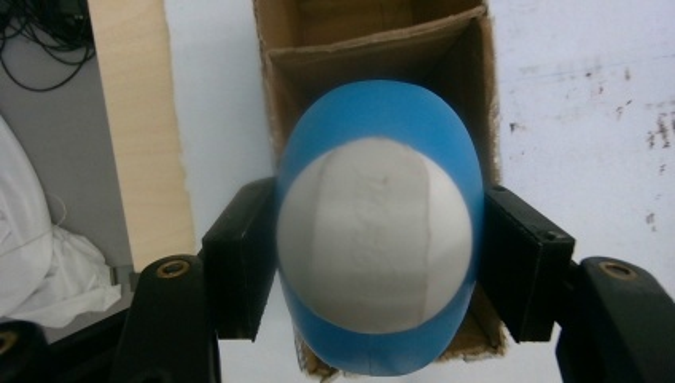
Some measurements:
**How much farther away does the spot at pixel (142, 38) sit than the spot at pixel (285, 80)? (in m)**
0.164 meters

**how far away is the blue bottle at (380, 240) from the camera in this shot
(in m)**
0.073 meters

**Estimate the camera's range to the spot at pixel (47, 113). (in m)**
1.035 meters

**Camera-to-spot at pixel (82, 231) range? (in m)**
1.051 meters

